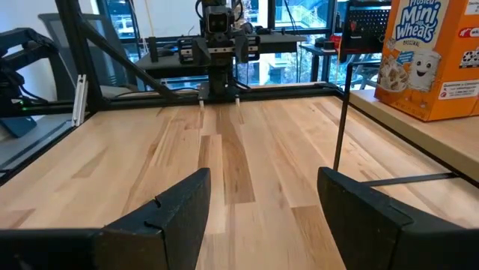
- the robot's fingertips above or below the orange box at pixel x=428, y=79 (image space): Below.
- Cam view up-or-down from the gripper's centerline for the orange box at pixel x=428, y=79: Up.
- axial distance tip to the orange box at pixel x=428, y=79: 102 mm.
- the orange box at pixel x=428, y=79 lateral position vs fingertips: Right: 138 mm.
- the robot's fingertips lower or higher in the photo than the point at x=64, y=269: Higher.
